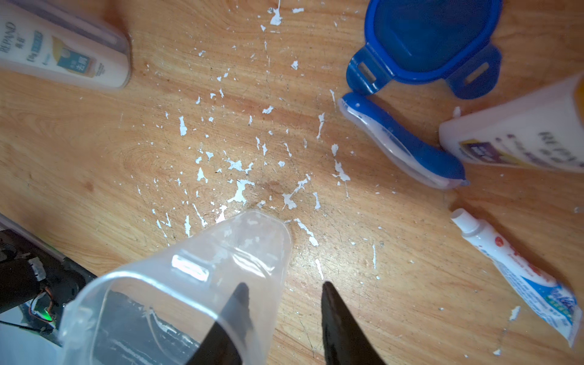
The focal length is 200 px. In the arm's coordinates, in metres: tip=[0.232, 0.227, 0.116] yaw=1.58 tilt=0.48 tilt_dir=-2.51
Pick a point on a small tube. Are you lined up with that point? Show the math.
Small tube: at (519, 271)
Where the gripper would land: (318, 227)
Error right in the image: about 0.138 m
Error up in the image: about -0.011 m
Image right, in the arm's axes = (cos(yaw), sin(yaw)) = (cos(1.58), sin(1.58)) = (-0.009, 1.000)
Image up, in the arm's axes = (-sin(yaw), cos(yaw)) = (-1.000, -0.009)
Move = error right * image right + error up * image up = 0.138 * (-0.009, 1.000) + (-0.011) * (-1.000, -0.009) = (0.010, 0.138) m
New position = tip + move = (0.232, 0.227) + (0.010, 0.138) = (0.242, 0.365) m
Length of the move = sqrt(0.010^2 + 0.138^2) = 0.138 m
Lined up (within 0.02 m)? 0.138 >= 0.02, so no
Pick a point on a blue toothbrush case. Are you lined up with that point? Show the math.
Blue toothbrush case: at (401, 145)
Where the gripper would land: (318, 227)
Error right in the image: about 0.064 m
Error up in the image: about 0.069 m
Image right, in the arm's axes = (cos(yaw), sin(yaw)) = (cos(1.58), sin(1.58)) = (-0.009, 1.000)
Image up, in the arm's axes = (-sin(yaw), cos(yaw)) = (-1.000, -0.009)
Move = error right * image right + error up * image up = 0.064 * (-0.009, 1.000) + 0.069 * (-1.000, -0.009) = (-0.070, 0.063) m
New position = tip + move = (0.232, 0.227) + (-0.070, 0.063) = (0.162, 0.290) m
Length of the move = sqrt((-0.070)^2 + 0.063^2) = 0.094 m
Lined up (within 0.02 m)? 0.094 >= 0.02, so no
